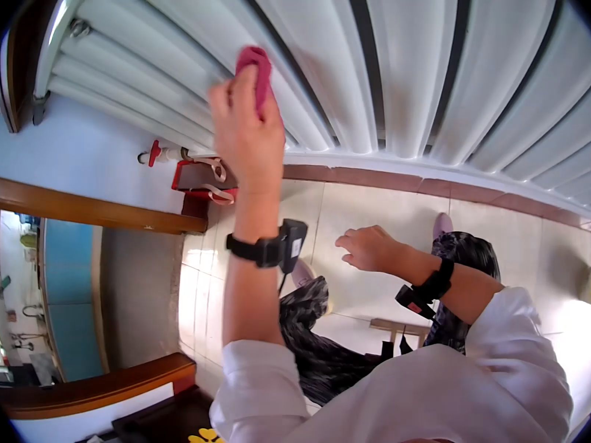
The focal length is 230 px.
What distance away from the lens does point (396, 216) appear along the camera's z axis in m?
0.759

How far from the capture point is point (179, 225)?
1.029 metres

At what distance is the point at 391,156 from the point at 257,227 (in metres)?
0.290

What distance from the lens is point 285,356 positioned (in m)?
0.258

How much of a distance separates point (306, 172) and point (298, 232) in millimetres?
669

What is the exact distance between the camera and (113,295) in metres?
1.546

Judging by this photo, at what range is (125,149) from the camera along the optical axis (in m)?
0.664

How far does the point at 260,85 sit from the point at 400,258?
28.1cm

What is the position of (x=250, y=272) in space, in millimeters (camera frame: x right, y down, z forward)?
(-52, 58, 252)

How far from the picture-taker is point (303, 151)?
1.498 ft

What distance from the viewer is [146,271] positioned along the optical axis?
1.296m

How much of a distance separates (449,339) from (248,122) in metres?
0.469

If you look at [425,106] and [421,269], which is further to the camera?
[421,269]

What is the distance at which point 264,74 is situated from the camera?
0.184 meters

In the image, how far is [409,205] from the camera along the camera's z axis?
0.752m

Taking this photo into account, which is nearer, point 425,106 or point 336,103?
point 425,106

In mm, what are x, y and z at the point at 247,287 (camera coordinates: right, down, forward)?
(-56, 77, 253)

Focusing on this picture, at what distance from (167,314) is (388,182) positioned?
1.401m

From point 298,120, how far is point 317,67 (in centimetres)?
20.4

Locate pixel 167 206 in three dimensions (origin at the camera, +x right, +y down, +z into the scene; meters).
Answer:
(-0.563, -0.066, 0.893)
